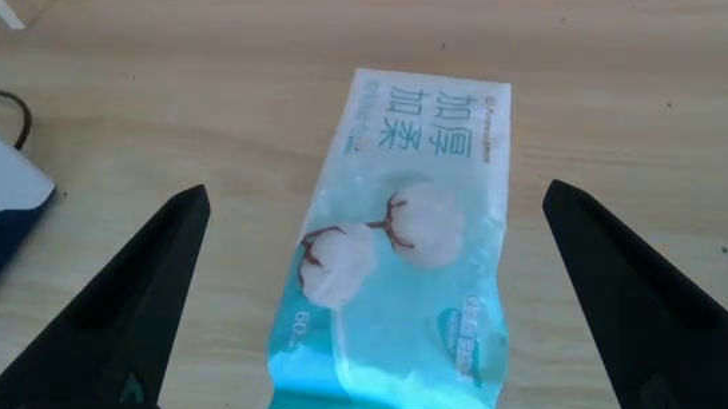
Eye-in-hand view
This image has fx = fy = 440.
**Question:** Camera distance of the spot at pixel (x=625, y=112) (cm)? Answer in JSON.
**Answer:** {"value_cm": 29.4}

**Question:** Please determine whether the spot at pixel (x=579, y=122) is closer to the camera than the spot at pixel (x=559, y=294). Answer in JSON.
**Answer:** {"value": false}

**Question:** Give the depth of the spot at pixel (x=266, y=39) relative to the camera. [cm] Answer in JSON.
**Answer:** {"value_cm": 35.7}

